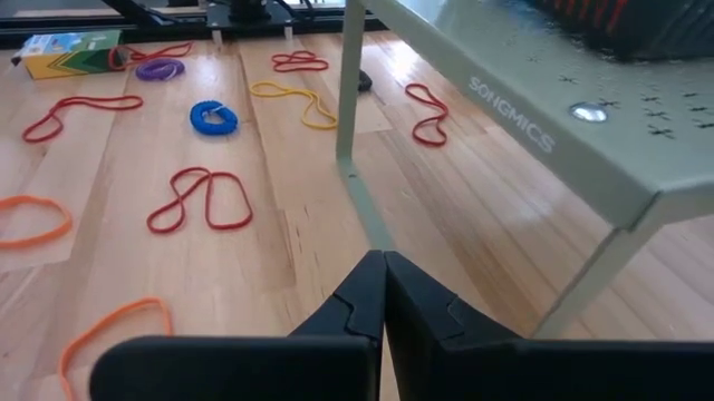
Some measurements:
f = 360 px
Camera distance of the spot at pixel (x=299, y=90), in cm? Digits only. 43
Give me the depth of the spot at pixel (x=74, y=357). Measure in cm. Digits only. 19
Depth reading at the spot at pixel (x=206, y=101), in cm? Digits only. 38
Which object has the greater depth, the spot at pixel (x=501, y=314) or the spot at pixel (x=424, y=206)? spot at pixel (x=424, y=206)
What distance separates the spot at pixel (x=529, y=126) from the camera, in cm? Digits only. 10
